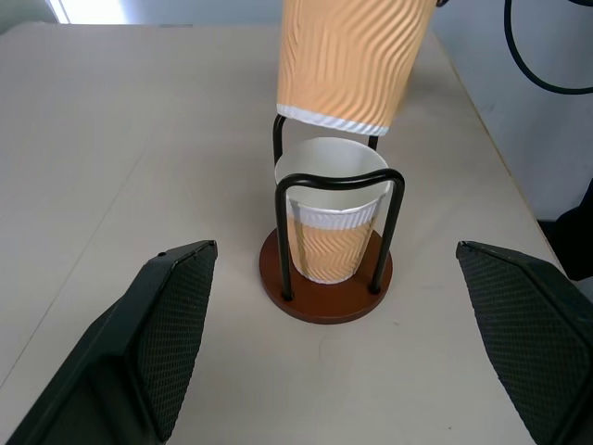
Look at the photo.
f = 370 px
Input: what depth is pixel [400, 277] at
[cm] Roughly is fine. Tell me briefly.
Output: I'd estimate 29 cm.
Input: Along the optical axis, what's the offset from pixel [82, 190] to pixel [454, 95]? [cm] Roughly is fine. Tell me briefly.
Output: About 11 cm further away.
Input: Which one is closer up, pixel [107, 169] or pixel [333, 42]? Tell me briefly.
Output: Going with pixel [333, 42].
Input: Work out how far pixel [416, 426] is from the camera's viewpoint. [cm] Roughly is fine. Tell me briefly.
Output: About 22 cm.
